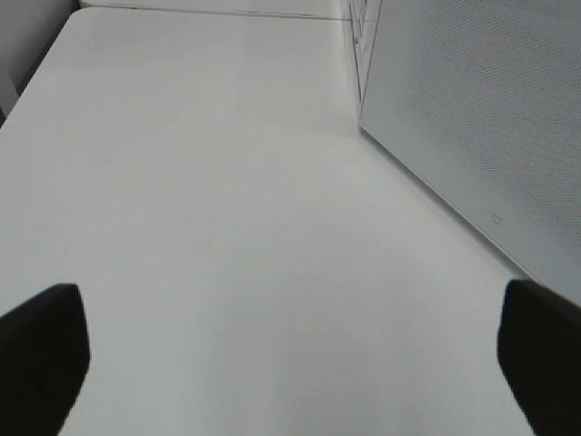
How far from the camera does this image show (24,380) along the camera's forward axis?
0.097m

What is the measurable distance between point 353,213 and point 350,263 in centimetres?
5.4

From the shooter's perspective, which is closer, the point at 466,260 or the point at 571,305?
the point at 571,305

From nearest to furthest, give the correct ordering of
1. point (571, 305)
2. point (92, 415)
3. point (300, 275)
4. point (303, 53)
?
point (571, 305) < point (92, 415) < point (300, 275) < point (303, 53)

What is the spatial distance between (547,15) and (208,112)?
34.7 centimetres

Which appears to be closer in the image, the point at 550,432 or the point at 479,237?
the point at 550,432

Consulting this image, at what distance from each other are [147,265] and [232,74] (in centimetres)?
27.0

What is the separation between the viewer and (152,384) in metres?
0.359

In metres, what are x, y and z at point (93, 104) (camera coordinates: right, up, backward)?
(-0.210, 0.121, -0.546)

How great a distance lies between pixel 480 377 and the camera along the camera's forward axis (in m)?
0.372

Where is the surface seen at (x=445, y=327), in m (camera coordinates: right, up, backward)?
(0.117, -0.082, -0.395)

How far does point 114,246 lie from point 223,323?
0.118 m

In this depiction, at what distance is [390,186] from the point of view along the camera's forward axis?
0.486 m

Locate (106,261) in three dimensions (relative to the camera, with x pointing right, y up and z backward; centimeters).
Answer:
(-14.8, -3.4, -42.1)

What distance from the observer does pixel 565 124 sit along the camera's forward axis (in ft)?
1.002

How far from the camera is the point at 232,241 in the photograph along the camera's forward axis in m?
0.438

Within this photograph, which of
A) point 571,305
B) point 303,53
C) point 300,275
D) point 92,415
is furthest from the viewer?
point 303,53

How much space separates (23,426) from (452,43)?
35.6cm

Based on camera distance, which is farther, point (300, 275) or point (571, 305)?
point (300, 275)

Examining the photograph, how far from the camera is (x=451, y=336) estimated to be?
1.281 feet

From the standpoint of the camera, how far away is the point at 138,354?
1.222 feet

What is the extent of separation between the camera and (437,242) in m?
0.446

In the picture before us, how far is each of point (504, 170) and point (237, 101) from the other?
0.986 ft
